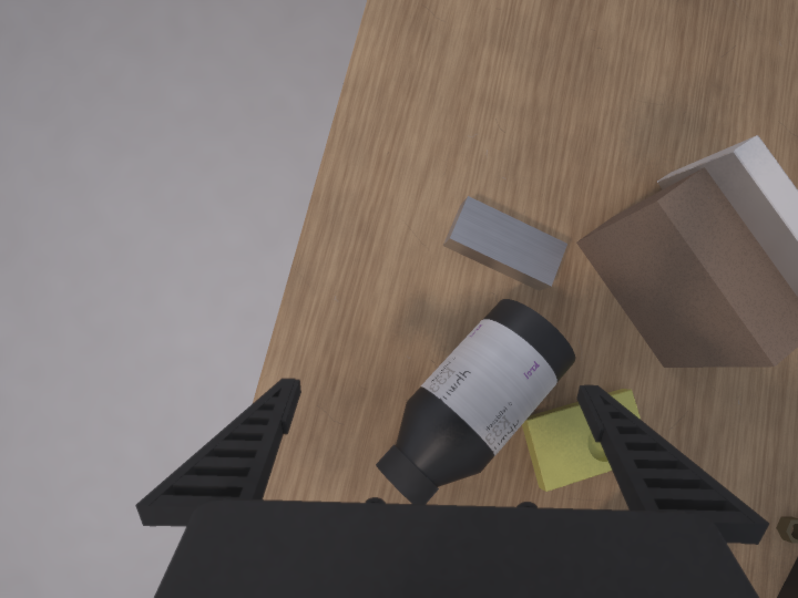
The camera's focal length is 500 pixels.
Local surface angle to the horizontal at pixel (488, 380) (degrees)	18
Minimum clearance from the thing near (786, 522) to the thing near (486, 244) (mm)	195
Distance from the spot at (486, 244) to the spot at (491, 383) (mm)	82
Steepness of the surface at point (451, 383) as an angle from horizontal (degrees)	47
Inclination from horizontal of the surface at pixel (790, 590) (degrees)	90
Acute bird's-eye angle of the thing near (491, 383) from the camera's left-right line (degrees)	46
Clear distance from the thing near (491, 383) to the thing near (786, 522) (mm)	167
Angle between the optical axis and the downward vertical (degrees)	12
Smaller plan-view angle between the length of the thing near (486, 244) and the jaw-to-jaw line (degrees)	22
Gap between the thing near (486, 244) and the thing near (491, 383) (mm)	22
